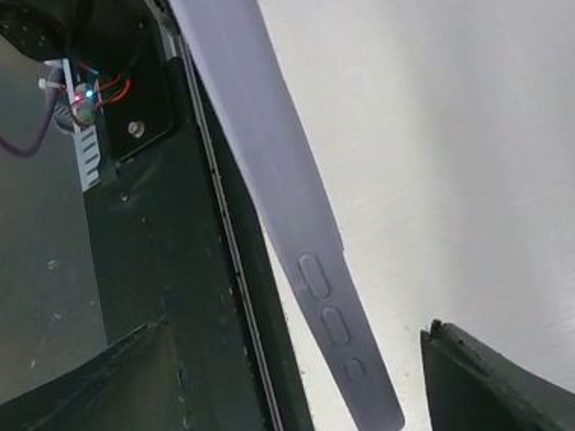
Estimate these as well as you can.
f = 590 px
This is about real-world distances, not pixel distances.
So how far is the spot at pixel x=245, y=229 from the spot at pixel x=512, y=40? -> Approximately 21.2 cm.
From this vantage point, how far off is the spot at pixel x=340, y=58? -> Roughly 41.1 cm from the viewpoint.
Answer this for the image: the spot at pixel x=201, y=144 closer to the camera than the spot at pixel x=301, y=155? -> No
